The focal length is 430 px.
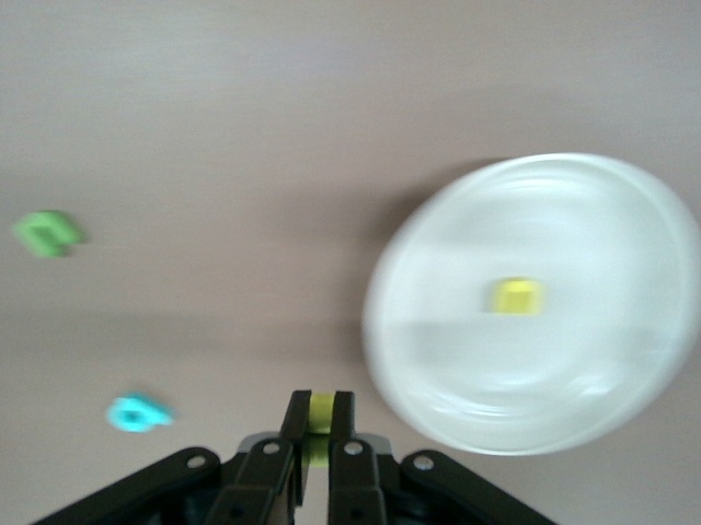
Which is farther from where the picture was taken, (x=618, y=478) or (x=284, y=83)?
(x=618, y=478)

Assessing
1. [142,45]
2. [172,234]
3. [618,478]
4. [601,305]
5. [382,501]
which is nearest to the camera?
[382,501]

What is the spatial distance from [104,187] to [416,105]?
0.185 m

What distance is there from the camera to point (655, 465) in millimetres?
325

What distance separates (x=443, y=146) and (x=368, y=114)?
4.7cm

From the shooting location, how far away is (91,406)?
0.286 meters

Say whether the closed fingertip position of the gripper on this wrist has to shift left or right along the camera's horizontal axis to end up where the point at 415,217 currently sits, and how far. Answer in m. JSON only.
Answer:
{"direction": "right", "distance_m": 0.048}

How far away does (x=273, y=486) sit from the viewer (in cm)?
10.0

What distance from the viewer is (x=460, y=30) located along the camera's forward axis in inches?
8.94

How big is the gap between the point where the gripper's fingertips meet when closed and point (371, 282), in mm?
117

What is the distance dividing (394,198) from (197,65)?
13.1cm

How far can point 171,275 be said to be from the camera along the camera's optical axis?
10.24 inches

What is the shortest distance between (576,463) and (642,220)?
7.60 inches

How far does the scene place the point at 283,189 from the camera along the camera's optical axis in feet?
0.814

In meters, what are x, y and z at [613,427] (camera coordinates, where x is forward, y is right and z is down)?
(0.312, 0.194, 0.121)

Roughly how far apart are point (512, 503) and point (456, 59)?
216 mm

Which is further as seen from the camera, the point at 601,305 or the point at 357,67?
the point at 601,305

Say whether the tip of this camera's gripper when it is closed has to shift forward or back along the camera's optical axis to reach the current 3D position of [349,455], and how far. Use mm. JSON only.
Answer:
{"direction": "back", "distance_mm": 49}

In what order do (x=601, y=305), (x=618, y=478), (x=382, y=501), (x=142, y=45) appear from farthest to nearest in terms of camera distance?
(x=618, y=478) → (x=601, y=305) → (x=142, y=45) → (x=382, y=501)

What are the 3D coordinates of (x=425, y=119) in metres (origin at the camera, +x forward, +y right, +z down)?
(0.240, 0.041, -0.082)

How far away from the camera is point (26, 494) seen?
0.306m

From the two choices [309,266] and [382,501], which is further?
[309,266]

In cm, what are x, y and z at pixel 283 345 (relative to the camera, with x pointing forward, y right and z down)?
(27.8, -4.6, 5.3)

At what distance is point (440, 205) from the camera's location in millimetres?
233

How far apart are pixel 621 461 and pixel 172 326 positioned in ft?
1.131

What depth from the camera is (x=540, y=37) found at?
23.0cm

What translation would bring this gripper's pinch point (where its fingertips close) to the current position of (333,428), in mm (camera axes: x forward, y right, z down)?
(-32, 5, -8)
